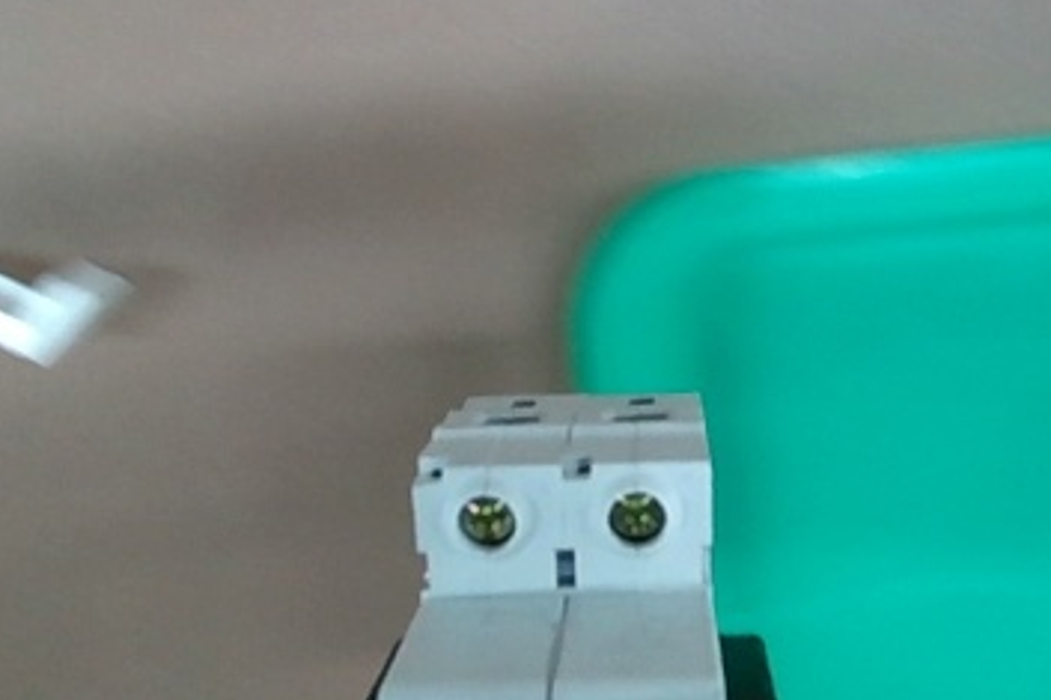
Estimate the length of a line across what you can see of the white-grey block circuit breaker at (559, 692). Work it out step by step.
Actual size ~ 3.5 cm
Edges: (382, 692), (722, 692)
Size in the image = 722 - 382 = 340 px
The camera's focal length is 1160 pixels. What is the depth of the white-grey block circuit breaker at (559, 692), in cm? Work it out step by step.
Depth = focal length * actual size / size in the image = 1160 * 3.5 / 340 = 11.9 cm
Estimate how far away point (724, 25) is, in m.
0.265
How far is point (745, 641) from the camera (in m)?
0.156
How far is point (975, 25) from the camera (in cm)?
26.7
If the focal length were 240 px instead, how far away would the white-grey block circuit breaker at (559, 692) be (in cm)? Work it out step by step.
Depth = focal length * actual size / size in the image = 240 * 3.5 / 340 = 2.5 cm
